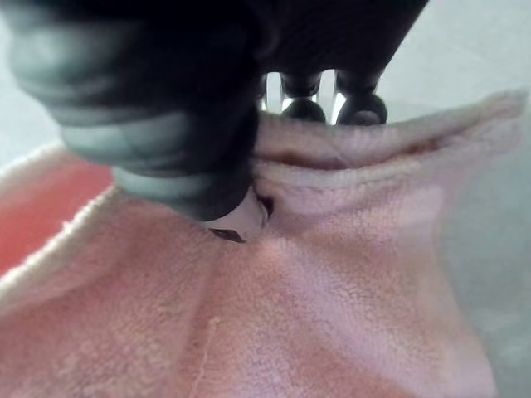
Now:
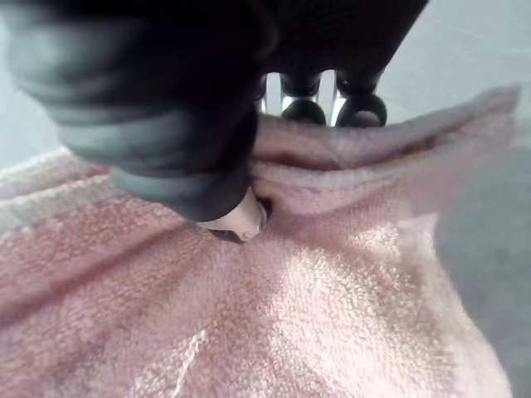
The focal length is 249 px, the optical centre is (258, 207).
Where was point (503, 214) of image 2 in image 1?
out of view
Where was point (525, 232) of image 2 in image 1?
out of view
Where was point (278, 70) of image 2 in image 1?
on the gripper
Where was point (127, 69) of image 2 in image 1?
on the gripper
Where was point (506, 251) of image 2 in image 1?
out of view
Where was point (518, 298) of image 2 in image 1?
out of view
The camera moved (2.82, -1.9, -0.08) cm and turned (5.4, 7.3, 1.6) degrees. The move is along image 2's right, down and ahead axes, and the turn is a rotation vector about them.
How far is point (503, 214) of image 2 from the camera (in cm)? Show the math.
Same point in image 1: out of view, so can't triangulate
Depth ≈ 20.6 cm
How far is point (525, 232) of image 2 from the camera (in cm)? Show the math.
Same point in image 1: out of view, so can't triangulate
Depth ≈ 20.7 cm
